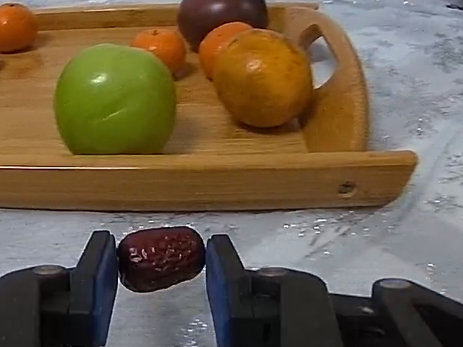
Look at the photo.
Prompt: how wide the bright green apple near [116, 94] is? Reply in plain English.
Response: Roughly 5.7 centimeters.

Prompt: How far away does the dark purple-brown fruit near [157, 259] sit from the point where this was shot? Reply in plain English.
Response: 13.1 centimeters or so.

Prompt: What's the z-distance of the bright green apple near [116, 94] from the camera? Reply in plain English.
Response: The bright green apple near [116, 94] sits about 24.3 centimeters away.

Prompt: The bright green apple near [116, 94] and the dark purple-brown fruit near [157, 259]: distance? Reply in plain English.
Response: I get 12.1 centimeters.

